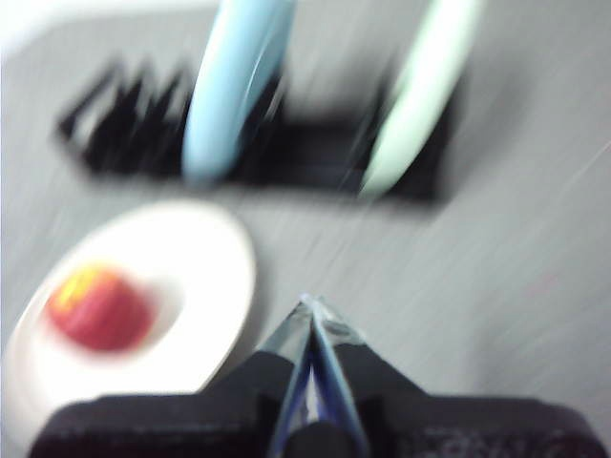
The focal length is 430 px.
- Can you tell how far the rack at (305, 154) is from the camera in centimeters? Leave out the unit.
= 47
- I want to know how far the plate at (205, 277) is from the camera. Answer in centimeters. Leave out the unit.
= 38
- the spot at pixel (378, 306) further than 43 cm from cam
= No.
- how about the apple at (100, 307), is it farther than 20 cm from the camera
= Yes.
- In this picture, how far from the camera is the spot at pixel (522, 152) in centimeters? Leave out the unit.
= 41
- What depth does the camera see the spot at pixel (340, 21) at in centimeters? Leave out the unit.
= 66
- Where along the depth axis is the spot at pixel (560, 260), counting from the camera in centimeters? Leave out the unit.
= 33
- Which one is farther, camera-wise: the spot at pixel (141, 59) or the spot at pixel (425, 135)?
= spot at pixel (141, 59)
